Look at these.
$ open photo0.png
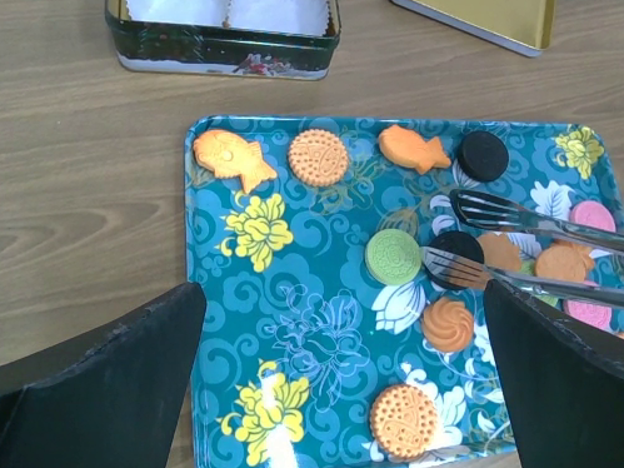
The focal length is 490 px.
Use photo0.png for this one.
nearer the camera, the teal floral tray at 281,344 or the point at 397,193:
teal floral tray at 281,344
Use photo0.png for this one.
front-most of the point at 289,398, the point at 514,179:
point at 289,398
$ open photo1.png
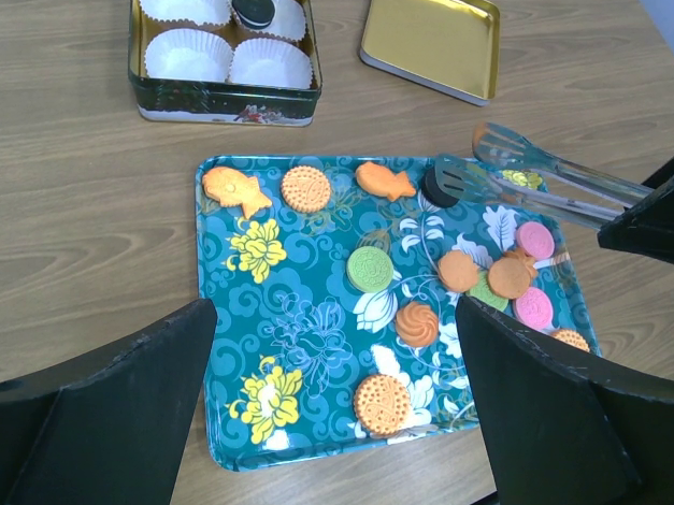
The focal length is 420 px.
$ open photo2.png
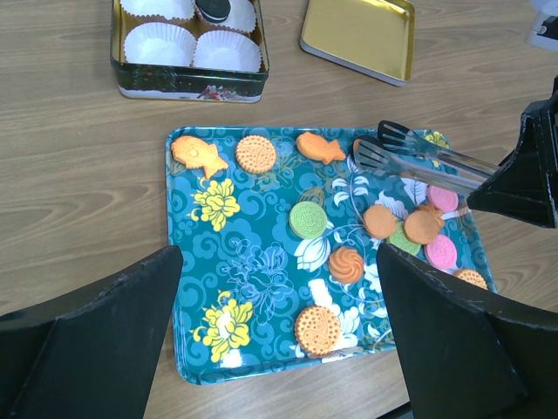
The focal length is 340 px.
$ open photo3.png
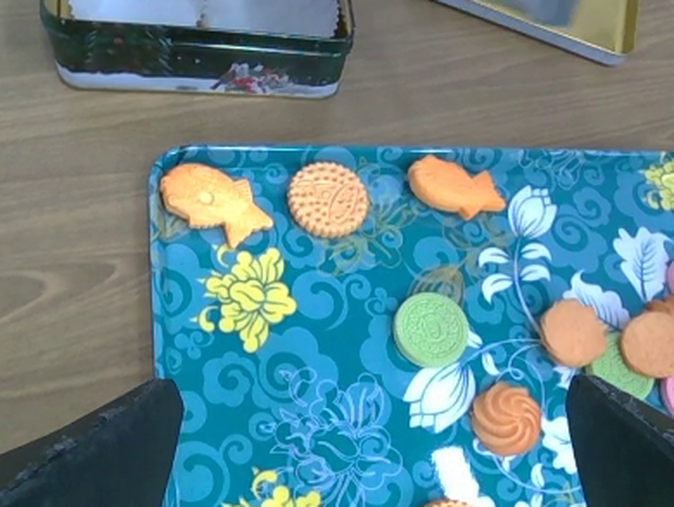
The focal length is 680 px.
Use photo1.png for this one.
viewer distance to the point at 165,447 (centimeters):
10.6
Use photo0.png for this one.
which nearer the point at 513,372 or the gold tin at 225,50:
point at 513,372
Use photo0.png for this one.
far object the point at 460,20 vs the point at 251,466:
point at 460,20
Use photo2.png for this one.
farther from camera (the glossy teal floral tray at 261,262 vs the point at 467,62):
point at 467,62
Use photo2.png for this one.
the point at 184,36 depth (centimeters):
40.7
